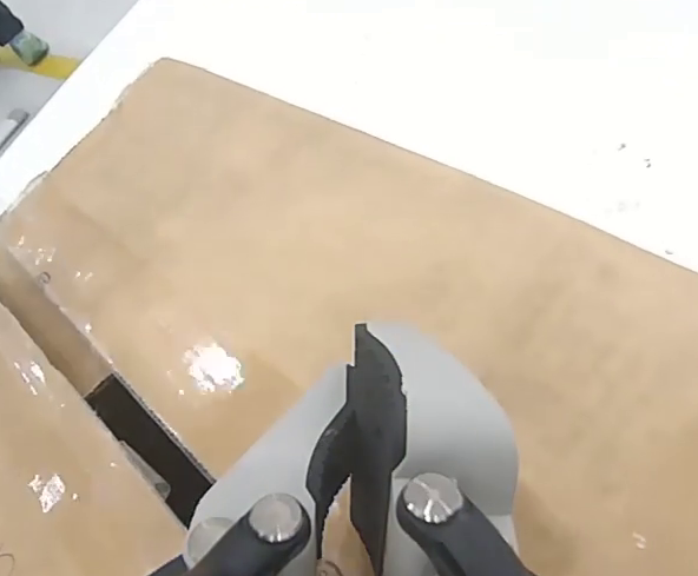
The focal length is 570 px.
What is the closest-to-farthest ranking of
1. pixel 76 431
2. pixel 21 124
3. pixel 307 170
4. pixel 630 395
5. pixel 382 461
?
pixel 382 461, pixel 630 395, pixel 76 431, pixel 307 170, pixel 21 124

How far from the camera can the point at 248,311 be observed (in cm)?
17.4

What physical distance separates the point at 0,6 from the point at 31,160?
2.020 metres

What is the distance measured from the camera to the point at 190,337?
0.176 m

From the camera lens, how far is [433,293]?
15.4cm

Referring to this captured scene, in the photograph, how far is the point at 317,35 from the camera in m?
0.547

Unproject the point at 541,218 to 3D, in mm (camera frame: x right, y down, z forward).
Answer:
(51, -18, 156)

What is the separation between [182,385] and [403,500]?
10.3 centimetres

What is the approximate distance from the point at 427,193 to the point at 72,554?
14.2cm

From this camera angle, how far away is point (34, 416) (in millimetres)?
173

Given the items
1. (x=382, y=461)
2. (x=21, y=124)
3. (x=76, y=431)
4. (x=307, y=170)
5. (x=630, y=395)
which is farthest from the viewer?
(x=21, y=124)

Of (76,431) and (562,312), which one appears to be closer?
(562,312)

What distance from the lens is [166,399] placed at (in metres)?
0.166

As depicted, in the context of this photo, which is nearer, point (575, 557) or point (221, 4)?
point (575, 557)

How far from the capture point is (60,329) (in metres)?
0.203

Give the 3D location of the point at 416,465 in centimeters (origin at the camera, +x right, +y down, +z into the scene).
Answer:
(1.1, 3.0, 9.2)

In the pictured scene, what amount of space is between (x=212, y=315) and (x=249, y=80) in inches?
16.79

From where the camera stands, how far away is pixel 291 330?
0.538 feet

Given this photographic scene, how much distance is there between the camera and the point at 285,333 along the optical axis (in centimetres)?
16.4

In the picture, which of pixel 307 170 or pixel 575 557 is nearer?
pixel 575 557

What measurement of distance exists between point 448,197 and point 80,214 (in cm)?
15.1

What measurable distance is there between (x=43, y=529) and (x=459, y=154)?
1.131 feet

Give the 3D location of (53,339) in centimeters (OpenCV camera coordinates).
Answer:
(-10.6, 1.9, 20.2)
